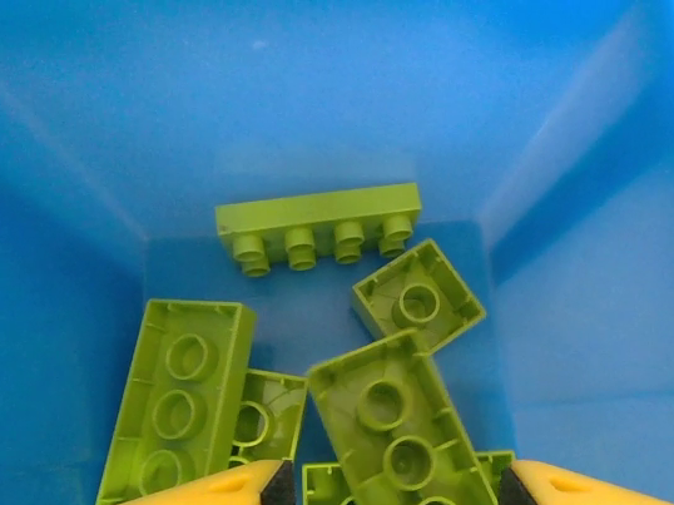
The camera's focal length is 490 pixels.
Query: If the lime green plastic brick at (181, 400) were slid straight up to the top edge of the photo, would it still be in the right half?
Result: no
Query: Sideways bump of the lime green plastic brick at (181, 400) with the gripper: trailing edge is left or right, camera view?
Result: right
